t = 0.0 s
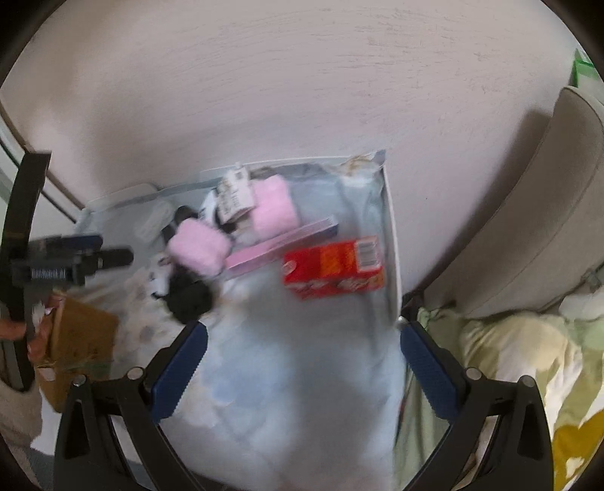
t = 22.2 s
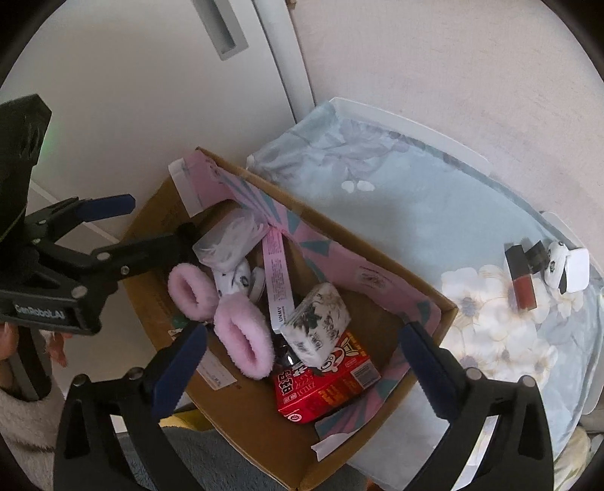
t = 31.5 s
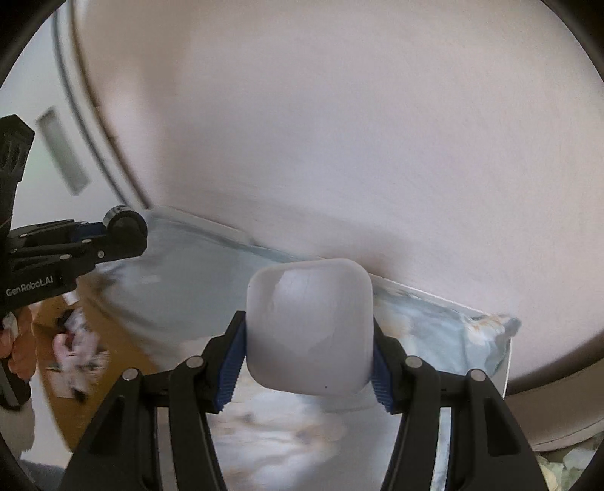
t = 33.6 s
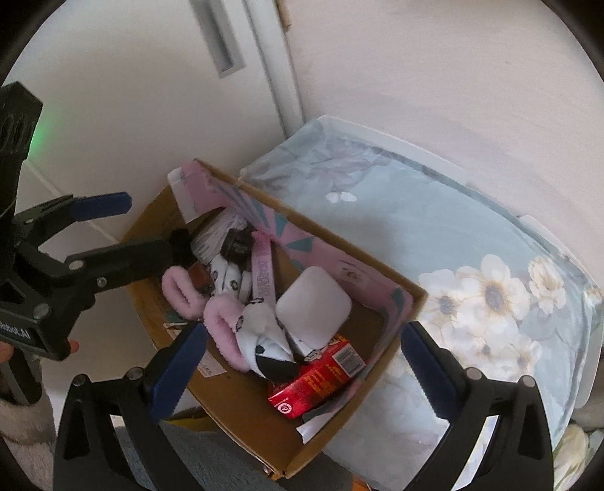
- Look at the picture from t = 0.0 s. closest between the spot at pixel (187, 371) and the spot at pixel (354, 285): spot at pixel (187, 371)
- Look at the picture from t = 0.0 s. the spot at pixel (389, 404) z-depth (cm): 15.5
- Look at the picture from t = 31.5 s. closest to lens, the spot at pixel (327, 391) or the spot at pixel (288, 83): spot at pixel (327, 391)
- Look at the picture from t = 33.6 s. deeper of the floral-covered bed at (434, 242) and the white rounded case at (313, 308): floral-covered bed
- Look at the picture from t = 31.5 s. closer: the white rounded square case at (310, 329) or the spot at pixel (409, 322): white rounded square case at (310, 329)
